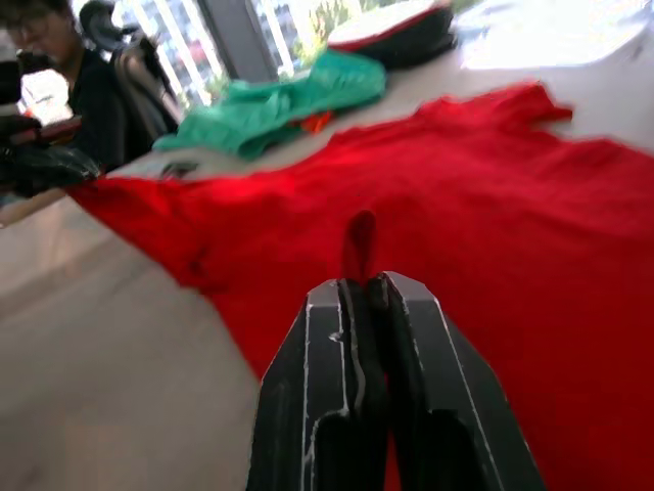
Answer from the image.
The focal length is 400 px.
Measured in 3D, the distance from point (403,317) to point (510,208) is 0.185 m.
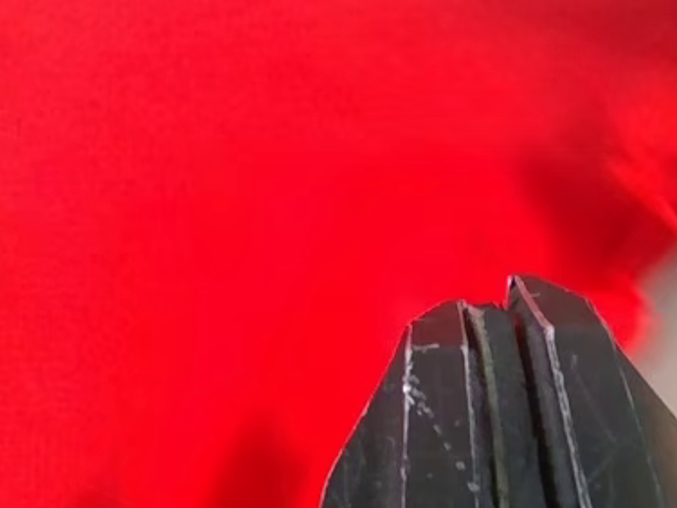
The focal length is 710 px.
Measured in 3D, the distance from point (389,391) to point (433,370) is 0.005 m.
